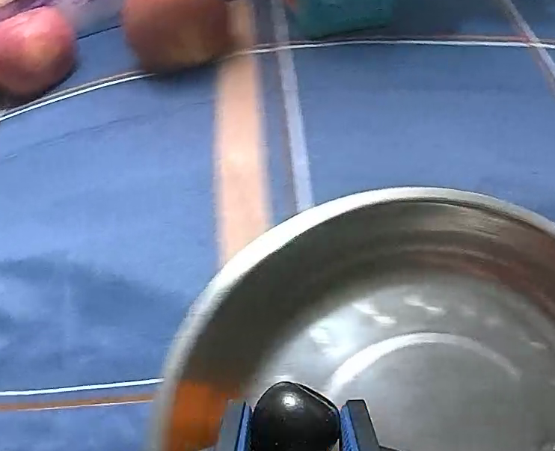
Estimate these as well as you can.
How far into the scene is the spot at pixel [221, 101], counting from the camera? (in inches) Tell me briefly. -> The depth of the spot at pixel [221, 101] is 11.3 in.
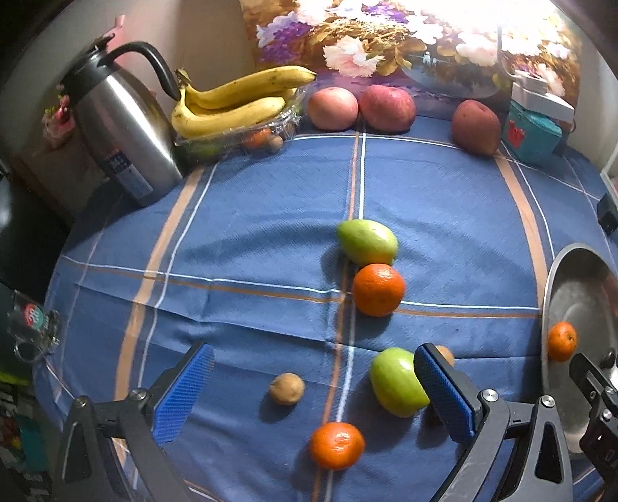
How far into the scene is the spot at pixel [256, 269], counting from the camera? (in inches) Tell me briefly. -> The depth of the spot at pixel [256, 269] is 8.5 in.
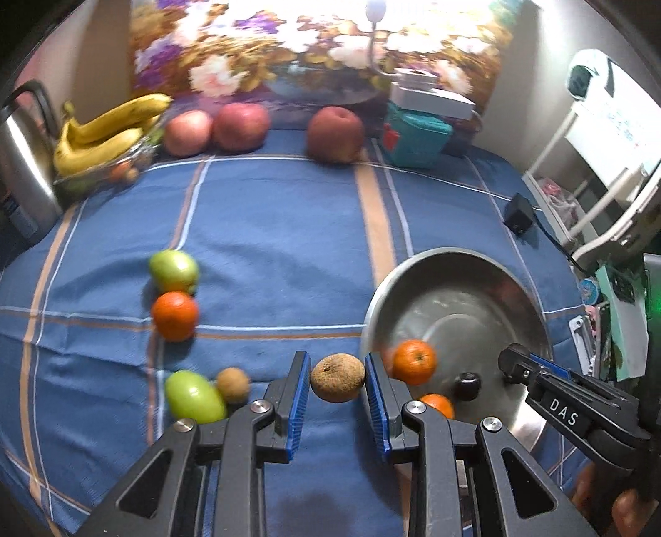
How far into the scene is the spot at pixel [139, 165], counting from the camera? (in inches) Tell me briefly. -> The depth of the spot at pixel [139, 165] is 10.0 in.
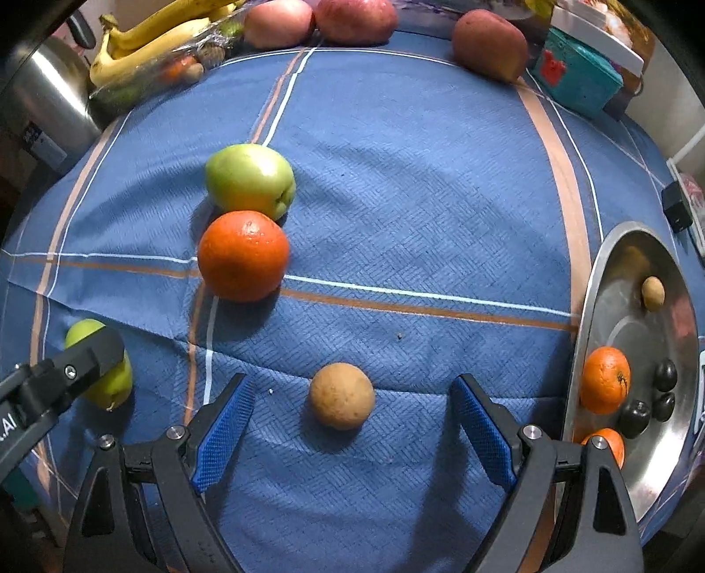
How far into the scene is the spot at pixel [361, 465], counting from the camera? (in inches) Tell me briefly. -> The depth of the spot at pixel [361, 465] is 4.1 in.
